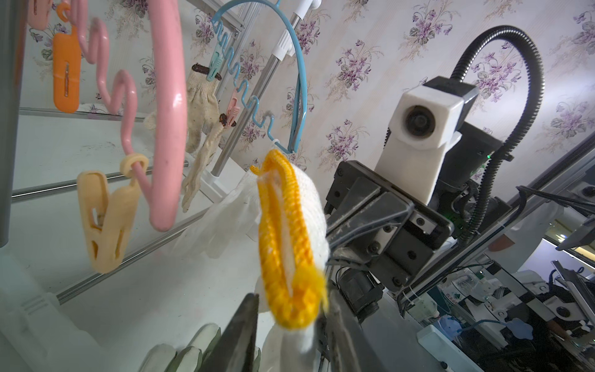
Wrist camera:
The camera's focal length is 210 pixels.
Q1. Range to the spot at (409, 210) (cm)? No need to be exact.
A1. Roughly 16 centimeters.

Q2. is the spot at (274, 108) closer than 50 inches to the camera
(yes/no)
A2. Yes.

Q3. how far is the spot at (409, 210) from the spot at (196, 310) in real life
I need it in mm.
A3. Roughly 356 millimeters.

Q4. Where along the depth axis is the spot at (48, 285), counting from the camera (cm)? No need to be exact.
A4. Roughly 26 centimeters.

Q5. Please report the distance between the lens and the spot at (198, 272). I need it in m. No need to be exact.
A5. Roughly 0.39 meters.

